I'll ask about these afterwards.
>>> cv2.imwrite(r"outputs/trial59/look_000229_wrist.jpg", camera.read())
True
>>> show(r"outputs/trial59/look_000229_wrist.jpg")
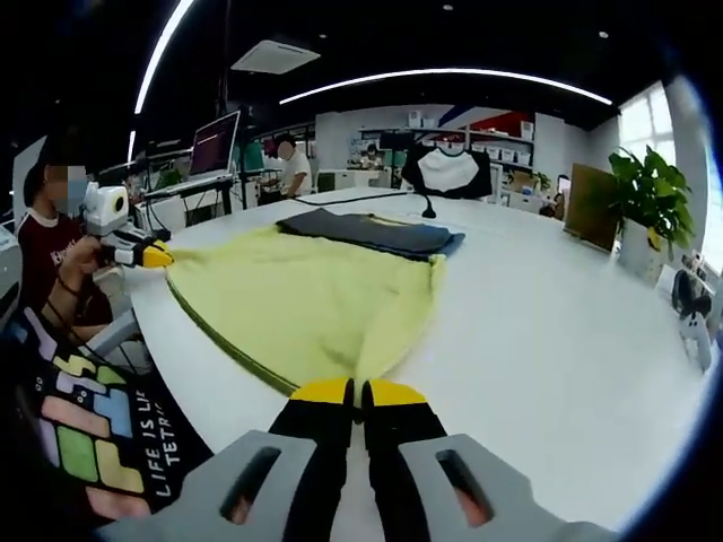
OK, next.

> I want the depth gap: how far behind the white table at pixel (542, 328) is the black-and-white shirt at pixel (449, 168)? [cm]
~90.2 cm
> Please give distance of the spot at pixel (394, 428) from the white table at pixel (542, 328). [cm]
~20.6 cm
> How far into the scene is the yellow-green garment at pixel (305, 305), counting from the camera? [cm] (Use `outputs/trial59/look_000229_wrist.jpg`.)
~21.7 cm
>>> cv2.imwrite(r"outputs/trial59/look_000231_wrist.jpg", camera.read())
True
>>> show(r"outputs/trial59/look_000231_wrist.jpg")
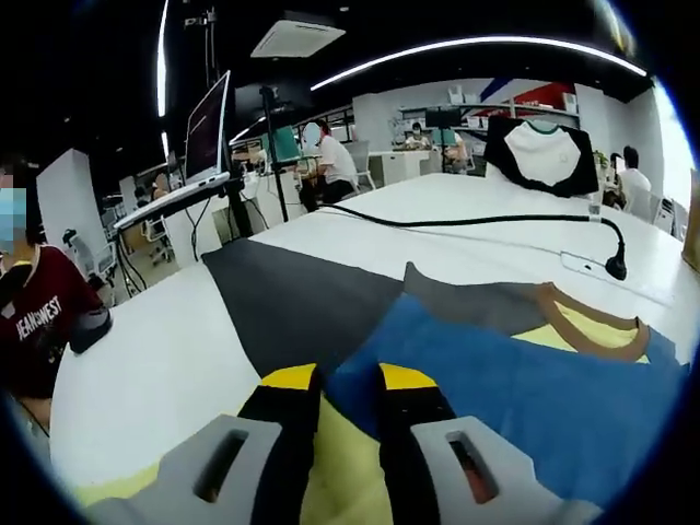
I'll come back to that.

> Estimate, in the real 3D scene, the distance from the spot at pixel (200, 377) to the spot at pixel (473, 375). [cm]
~17.7 cm
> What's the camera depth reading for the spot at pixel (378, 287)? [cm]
~20.1 cm
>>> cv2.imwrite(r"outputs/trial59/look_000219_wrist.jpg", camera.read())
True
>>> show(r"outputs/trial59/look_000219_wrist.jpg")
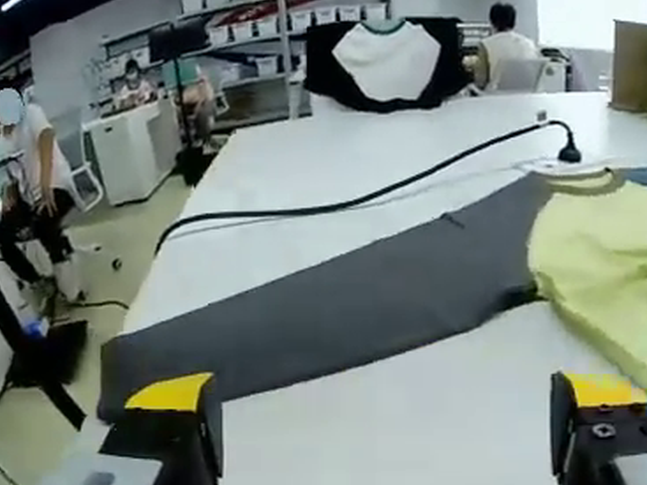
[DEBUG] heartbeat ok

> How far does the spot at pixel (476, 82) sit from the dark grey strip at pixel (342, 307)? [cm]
~284.4 cm
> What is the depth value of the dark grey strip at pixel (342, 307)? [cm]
~25.6 cm
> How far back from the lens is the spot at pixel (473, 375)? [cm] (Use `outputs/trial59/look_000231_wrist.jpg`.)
~10.2 cm
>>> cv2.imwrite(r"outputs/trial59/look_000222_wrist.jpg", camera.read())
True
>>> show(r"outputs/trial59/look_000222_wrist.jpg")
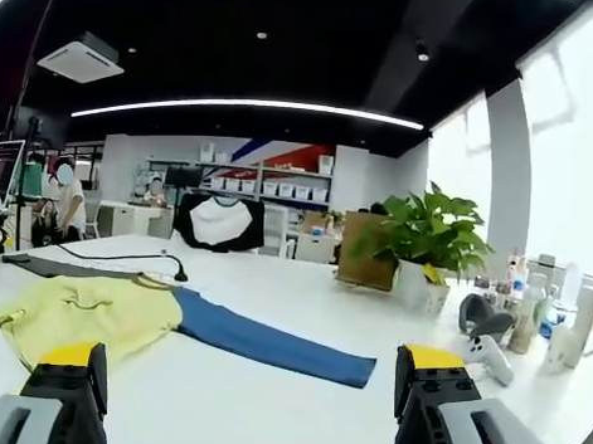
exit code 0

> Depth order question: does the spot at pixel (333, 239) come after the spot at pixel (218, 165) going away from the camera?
No
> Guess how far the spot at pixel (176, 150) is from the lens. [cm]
~526.9 cm
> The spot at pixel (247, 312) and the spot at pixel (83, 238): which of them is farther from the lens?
The spot at pixel (83, 238)
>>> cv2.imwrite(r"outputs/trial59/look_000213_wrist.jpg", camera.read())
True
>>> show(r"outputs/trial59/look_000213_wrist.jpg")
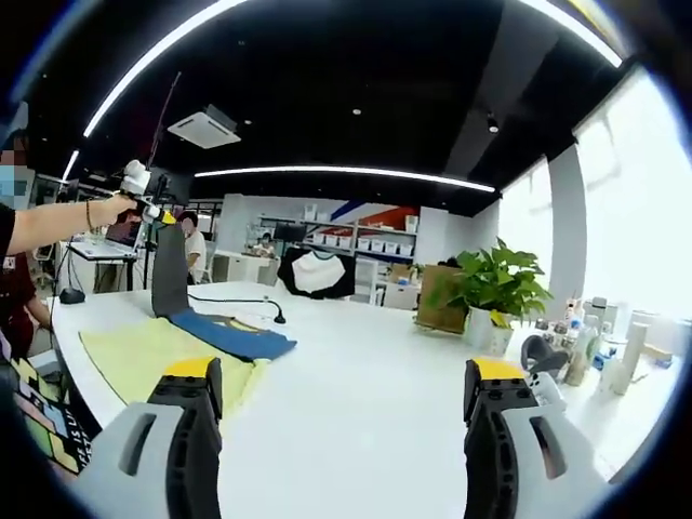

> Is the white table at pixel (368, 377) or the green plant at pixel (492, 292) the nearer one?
The white table
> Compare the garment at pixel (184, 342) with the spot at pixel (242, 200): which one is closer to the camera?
The garment at pixel (184, 342)
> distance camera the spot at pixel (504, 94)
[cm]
~137.3 cm
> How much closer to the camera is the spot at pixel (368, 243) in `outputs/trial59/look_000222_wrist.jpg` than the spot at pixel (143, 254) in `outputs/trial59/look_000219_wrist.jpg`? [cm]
129.1 cm
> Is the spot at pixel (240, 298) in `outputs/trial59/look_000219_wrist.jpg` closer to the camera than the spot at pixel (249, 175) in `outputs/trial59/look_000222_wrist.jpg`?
Yes
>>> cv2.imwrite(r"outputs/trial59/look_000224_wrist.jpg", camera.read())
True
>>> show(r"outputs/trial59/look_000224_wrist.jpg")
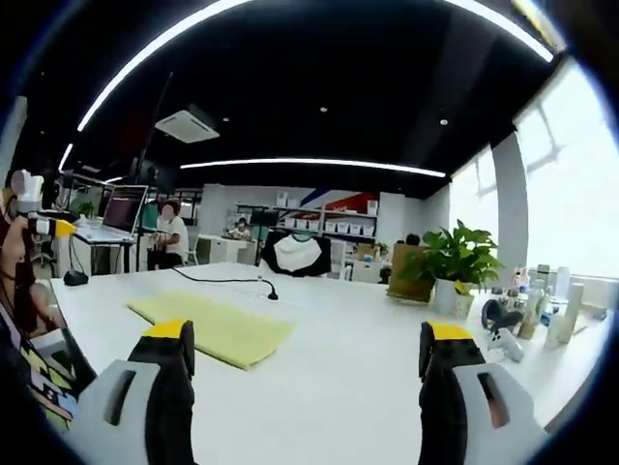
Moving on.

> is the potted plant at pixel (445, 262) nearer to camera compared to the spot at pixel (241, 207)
Yes
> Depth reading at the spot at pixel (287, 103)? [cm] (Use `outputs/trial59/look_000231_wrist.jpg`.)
~142.7 cm
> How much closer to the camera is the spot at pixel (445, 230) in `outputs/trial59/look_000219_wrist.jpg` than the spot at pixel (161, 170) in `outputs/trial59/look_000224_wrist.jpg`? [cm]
144.1 cm
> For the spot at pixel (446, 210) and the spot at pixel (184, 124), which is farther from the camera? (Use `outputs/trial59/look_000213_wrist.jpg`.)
The spot at pixel (446, 210)
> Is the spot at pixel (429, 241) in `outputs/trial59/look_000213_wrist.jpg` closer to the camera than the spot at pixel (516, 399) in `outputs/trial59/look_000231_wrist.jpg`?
No
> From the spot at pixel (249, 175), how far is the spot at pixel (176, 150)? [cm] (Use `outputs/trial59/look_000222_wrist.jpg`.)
~177.3 cm
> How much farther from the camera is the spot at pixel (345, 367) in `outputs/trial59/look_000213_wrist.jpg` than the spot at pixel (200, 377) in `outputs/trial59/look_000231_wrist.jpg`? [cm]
31.7 cm
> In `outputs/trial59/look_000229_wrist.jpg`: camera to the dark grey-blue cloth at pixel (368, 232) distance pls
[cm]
~41.9 cm
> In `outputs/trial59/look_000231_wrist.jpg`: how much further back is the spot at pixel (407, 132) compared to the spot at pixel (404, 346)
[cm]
~485.1 cm
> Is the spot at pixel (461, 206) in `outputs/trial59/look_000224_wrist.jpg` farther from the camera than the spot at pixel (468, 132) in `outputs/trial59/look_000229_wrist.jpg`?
No
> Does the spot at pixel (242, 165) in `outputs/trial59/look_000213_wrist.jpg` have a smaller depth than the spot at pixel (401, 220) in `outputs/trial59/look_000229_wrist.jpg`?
No
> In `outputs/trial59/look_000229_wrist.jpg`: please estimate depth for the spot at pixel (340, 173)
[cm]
~352.9 cm
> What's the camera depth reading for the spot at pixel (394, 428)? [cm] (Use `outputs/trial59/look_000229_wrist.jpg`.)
~6.4 cm
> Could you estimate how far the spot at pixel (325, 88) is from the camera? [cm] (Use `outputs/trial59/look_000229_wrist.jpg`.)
~370.1 cm
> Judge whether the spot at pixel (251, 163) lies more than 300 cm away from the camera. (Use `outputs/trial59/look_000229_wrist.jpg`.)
No
